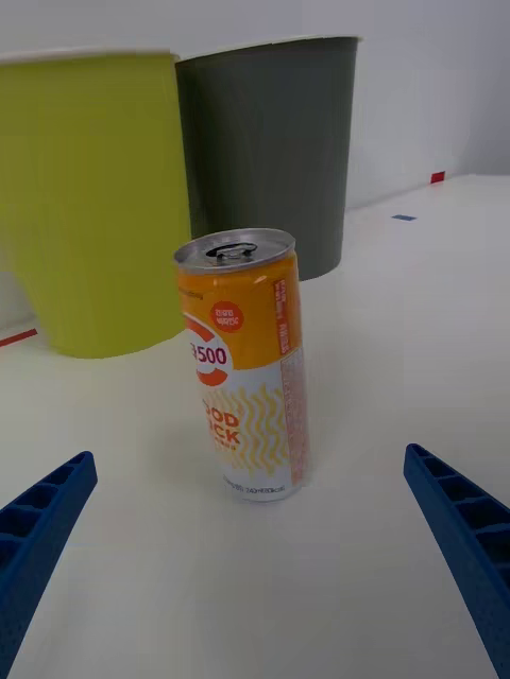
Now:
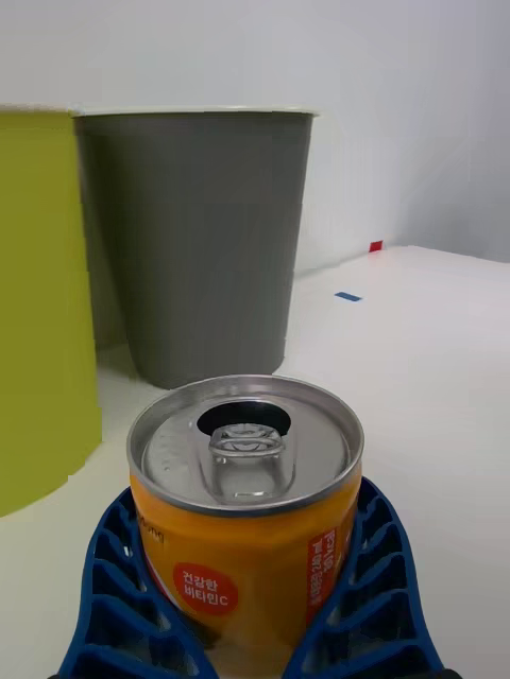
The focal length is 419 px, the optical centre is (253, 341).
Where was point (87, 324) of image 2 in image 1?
[187, 218]
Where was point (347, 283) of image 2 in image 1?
[405, 208]
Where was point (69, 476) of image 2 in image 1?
[177, 330]
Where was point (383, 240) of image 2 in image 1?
[445, 171]
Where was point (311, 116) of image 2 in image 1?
[356, 40]
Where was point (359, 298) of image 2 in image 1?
[412, 218]
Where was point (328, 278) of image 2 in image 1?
[387, 206]
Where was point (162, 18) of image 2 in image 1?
out of view
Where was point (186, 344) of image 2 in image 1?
hidden
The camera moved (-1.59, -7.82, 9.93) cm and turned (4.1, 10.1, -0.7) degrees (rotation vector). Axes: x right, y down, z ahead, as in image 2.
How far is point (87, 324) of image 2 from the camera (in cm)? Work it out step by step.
Match in image 1: (187, 218)
Lens distortion: small
Corrected for the turn = (187, 218) rotated by (-4.1, -10.1, 0.7) degrees = (112, 244)
Shift in y = 244 - 324 = -80 px
Pixels from centre = 244 - 341 = -97 px
Depth = (focal length * move down - pixels from centre * move ahead) / shift = (419 * (-7.82) - (-97) * 9.93) / (-80) = (-3276.58 - (-963.21)) / (-80) = -2313.37 / (-80) = 28.9 cm
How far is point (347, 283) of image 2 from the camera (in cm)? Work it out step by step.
Match in image 1: (405, 208)
Lens distortion: small
Corrected for the turn = (405, 208) rotated by (-4.1, -10.1, 0.7) degrees = (325, 247)
Shift in y = 247 - 283 = -36 px
Pixels from centre = 247 - 341 = -94 px
Depth = (focal length * move down - pixels from centre * move ahead) / shift = (419 * (-7.82) - (-94) * 9.93) / (-36) = (-3276.58 - (-933.42)) / (-36) = -2343.16 / (-36) = 65.1 cm
